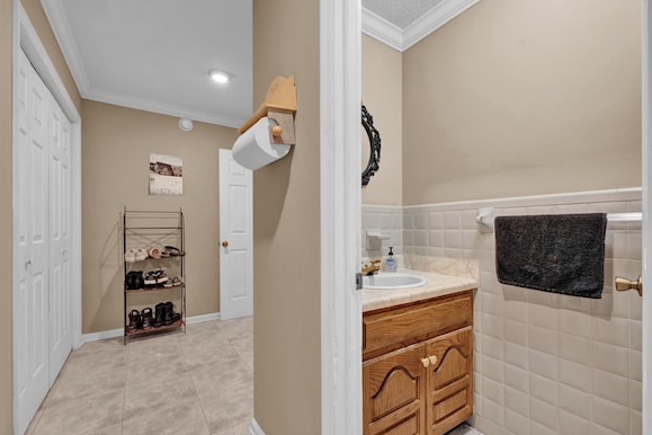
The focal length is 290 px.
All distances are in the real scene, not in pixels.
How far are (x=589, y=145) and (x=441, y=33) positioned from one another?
117cm

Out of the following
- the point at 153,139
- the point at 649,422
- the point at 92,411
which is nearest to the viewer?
the point at 649,422

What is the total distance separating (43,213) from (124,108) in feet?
5.42

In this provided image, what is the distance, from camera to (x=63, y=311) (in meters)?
2.49

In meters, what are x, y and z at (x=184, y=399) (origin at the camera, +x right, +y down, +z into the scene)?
(-0.93, 1.20, 1.92)

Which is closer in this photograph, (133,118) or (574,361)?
(574,361)

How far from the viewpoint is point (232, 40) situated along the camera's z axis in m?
2.25

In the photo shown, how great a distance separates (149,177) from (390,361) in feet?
10.4

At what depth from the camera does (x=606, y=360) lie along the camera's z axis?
120cm

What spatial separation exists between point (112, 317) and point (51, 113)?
200 cm

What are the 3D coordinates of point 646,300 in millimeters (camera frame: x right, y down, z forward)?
(583, 151, 522)

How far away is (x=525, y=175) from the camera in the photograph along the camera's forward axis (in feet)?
4.99

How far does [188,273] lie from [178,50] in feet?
7.56

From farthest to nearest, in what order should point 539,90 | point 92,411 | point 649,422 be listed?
point 92,411, point 539,90, point 649,422

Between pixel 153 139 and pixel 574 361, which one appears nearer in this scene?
pixel 574 361

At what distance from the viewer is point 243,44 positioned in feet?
7.58

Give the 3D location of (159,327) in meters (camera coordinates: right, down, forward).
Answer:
(-1.74, 1.15, 3.06)

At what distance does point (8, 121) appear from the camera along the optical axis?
1.27 metres

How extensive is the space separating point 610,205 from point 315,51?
1.36 meters

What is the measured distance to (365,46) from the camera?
2.04m

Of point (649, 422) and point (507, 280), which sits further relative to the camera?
point (507, 280)

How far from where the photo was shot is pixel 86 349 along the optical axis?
2.72 m

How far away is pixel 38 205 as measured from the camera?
189 centimetres
